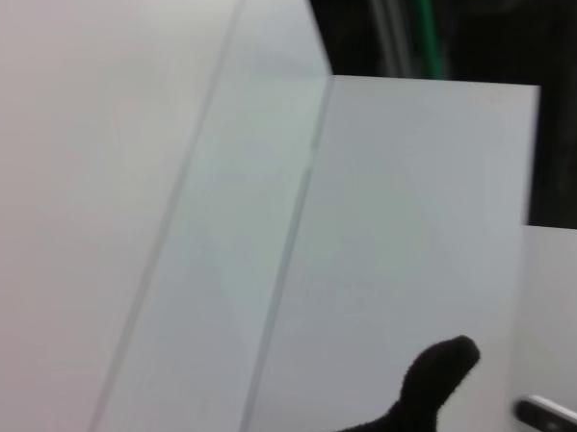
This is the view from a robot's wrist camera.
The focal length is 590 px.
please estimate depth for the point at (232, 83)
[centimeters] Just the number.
70.9
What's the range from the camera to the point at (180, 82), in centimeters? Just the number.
60.8
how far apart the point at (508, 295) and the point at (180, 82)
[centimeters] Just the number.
57.1
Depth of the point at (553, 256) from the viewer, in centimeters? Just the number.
129.1
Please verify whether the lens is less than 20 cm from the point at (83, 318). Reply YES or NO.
NO
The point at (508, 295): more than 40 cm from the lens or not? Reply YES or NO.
YES
